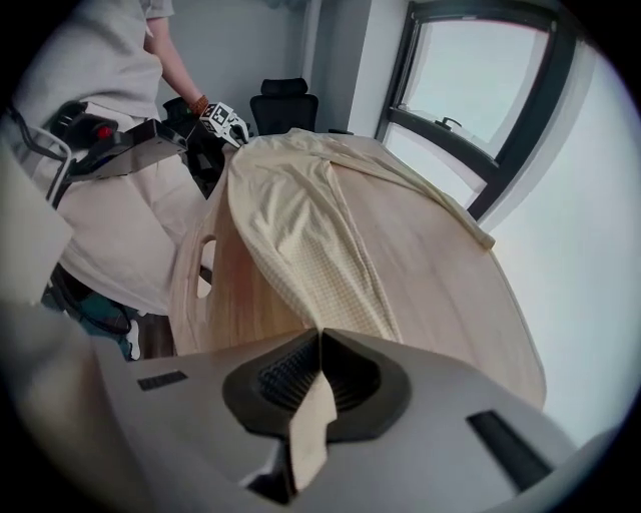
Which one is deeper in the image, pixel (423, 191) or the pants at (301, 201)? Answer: I think pixel (423, 191).
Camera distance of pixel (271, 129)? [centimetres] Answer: It's 94.3 centimetres away.
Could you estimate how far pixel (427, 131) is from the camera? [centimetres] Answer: It's roughly 63.1 centimetres from the lens.
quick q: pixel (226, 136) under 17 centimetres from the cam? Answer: No
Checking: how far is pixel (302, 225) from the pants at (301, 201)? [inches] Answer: Close to 2.8 inches.
